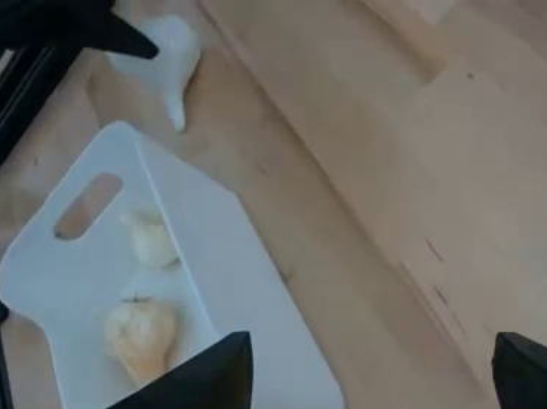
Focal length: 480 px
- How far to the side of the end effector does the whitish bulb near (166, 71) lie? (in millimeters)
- Left 131 mm.
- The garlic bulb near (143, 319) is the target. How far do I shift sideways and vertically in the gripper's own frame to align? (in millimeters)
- Left 119 mm, down 66 mm.
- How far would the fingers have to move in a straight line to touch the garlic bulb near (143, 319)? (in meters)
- ~0.201 m.
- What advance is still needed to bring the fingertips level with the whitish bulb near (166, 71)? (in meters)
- ~0.275 m.
